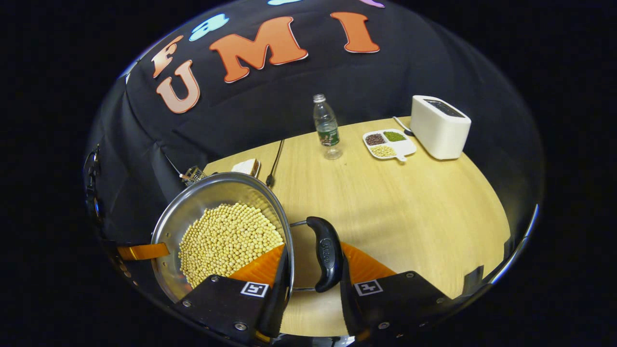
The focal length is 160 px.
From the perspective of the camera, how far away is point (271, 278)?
0.077 m

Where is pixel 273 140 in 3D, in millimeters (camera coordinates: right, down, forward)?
(-175, -203, 710)

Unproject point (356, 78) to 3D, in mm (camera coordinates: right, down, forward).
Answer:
(192, -452, 482)

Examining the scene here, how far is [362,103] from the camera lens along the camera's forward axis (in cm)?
56.8

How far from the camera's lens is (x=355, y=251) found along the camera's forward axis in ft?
0.358

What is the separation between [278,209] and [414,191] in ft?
1.087

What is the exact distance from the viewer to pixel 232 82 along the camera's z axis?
1.519 feet

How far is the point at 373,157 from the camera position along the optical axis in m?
0.432

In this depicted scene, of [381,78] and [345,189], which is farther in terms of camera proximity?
[381,78]

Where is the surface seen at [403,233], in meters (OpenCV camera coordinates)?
(0.183, 0.125, 0.241)

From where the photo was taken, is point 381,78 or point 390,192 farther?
point 381,78

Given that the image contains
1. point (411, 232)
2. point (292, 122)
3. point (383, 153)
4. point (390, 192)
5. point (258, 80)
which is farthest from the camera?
point (292, 122)

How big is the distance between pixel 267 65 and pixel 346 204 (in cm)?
61.9

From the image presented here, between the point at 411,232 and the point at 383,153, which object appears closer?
the point at 411,232

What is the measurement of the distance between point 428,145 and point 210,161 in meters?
1.039

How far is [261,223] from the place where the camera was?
196mm

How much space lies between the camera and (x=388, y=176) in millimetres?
367

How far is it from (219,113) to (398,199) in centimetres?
77.4

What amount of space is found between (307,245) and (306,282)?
87 mm

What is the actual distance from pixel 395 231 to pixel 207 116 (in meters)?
0.854

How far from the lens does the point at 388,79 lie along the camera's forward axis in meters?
0.464

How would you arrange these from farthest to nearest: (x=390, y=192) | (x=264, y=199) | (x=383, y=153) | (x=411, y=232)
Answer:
(x=383, y=153) > (x=390, y=192) > (x=411, y=232) > (x=264, y=199)

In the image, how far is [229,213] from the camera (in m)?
0.217
